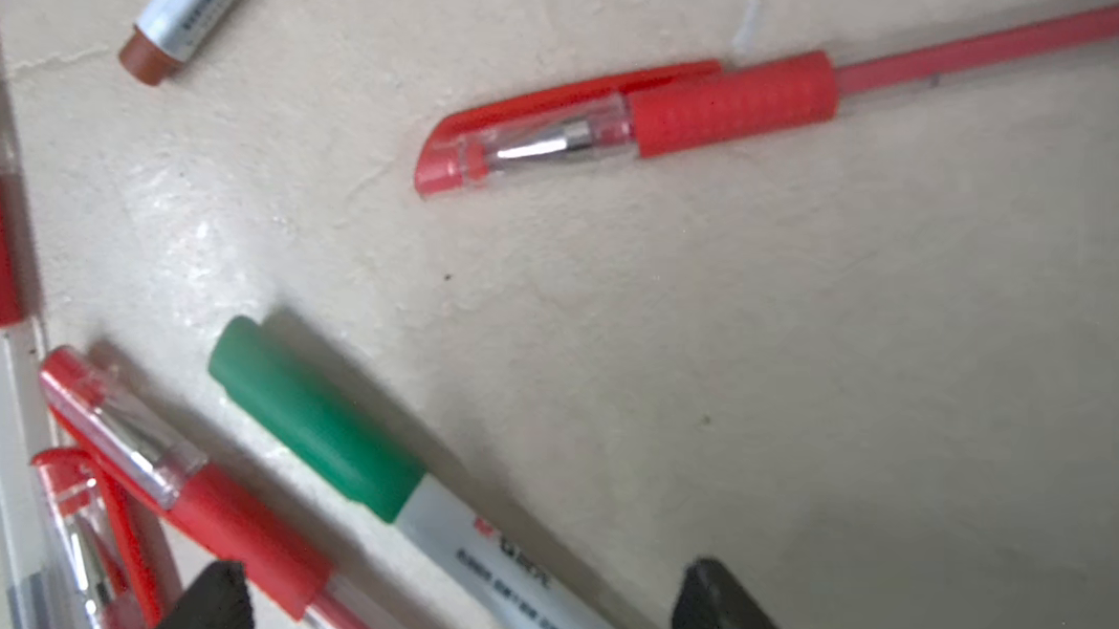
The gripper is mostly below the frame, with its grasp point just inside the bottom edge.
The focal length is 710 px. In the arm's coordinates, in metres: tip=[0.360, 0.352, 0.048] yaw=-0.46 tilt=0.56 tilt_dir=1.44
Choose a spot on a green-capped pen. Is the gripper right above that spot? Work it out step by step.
Green-capped pen: pixel (513, 597)
Going straight down, the gripper lands at: (497, 539)
Error right in the image ≈ 0.002 m
Error up in the image ≈ -0.009 m
Image right, in the arm's axes = (cos(yaw), sin(yaw)) = (cos(-0.46), sin(-0.46)) = (0.896, -0.444)
Image up, in the arm's axes = (-sin(yaw), cos(yaw)) = (0.444, 0.896)
Move = error right · image right + error up · image up = 0.002 · (0.896, -0.444) + (-0.009) · (0.444, 0.896) = (-0.002, -0.009) m
Target = tip + move = (0.360, 0.352) + (-0.002, -0.009) = (0.358, 0.343) m
Distance to move = √((-0.002)² + (-0.009)²) = 0.009 m
Lined up (within 0.02 m)? 0.009 < 0.02, so yes
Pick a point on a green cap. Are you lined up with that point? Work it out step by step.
Green cap: pixel (313, 434)
Going straight down, the gripper lands at: (497, 539)
Error right in the image ≈ -0.032 m
Error up in the image ≈ 0.017 m
Image right, in the arm's axes = (cos(yaw), sin(yaw)) = (cos(-0.46), sin(-0.46)) = (0.896, -0.444)
Image up, in the arm's axes = (-sin(yaw), cos(yaw)) = (0.444, 0.896)
Move = error right · image right + error up · image up = -0.032 · (0.896, -0.444) + 0.017 · (0.444, 0.896) = (-0.021, 0.029) m
Target = tip + move = (0.360, 0.352) + (-0.021, 0.029) = (0.339, 0.381) m
Distance to move = √((-0.021)² + 0.029²) = 0.036 m
Lined up (within 0.02 m)? 0.036 ≥ 0.02, so no
